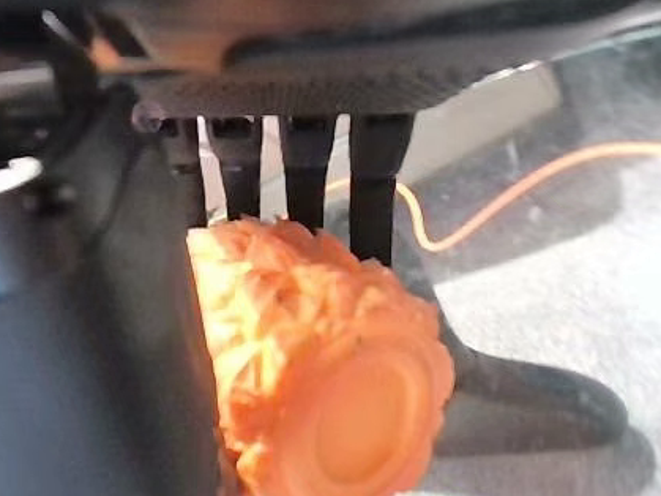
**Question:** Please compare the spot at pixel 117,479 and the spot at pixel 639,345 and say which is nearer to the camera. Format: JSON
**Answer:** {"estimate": "spot at pixel 117,479"}

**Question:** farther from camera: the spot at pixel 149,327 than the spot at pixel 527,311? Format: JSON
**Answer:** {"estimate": false}

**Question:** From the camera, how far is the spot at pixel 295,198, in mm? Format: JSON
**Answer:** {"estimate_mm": 143}

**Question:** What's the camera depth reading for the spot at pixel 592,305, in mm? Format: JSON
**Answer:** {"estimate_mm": 178}

